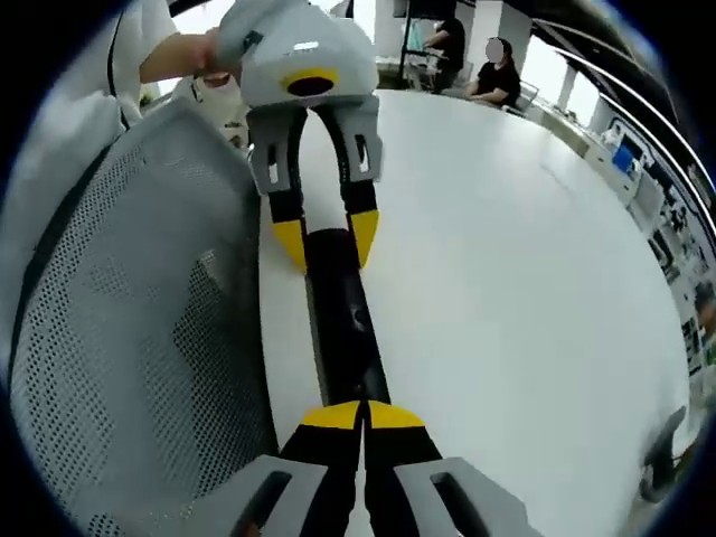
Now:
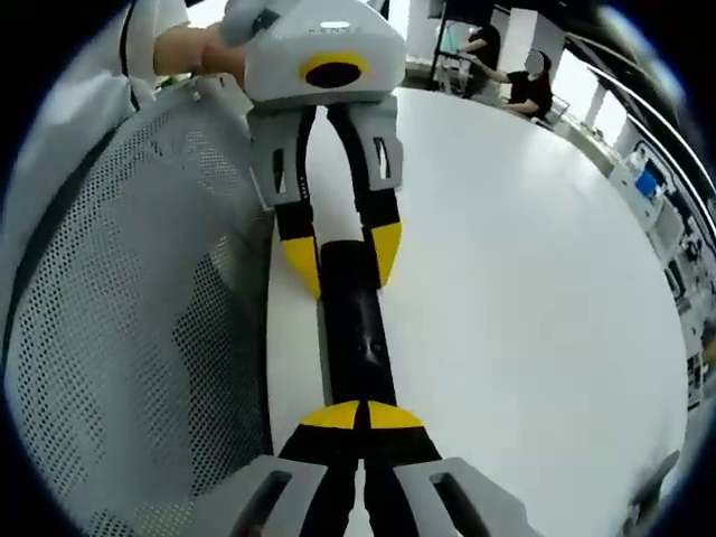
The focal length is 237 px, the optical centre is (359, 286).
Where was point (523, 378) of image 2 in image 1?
[511, 345]
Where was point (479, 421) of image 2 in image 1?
[473, 387]
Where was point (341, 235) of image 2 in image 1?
[326, 223]
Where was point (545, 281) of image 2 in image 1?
[523, 255]
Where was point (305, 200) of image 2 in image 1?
[295, 188]
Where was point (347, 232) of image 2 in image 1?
[331, 219]
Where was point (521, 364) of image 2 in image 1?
[508, 331]
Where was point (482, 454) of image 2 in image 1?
[482, 421]
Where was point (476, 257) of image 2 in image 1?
[453, 237]
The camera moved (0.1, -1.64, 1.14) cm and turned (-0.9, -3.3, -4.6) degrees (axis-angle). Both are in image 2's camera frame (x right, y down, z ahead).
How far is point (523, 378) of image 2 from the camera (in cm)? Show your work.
In image 1: (511, 345)
Lens distortion: too large to triangulate
Depth by eye ≈ 14.3 cm
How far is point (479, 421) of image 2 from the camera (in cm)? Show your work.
In image 1: (473, 387)
Lens distortion: too large to triangulate
Depth by eye ≈ 12.9 cm
